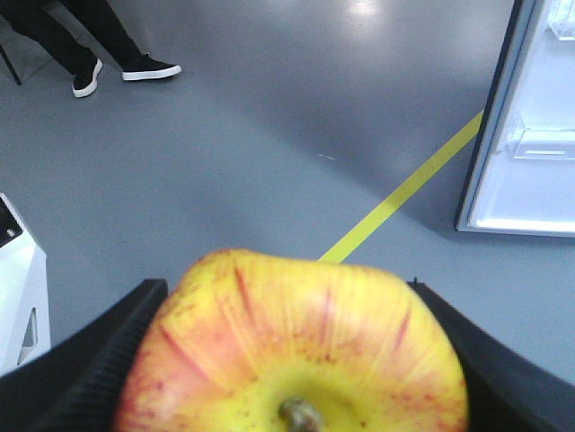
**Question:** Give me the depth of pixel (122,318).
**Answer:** 0.09 m

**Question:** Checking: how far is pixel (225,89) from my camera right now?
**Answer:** 1.98 m

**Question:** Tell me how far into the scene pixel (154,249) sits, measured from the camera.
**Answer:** 1.42 m

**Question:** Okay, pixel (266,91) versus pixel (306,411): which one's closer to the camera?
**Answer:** pixel (306,411)

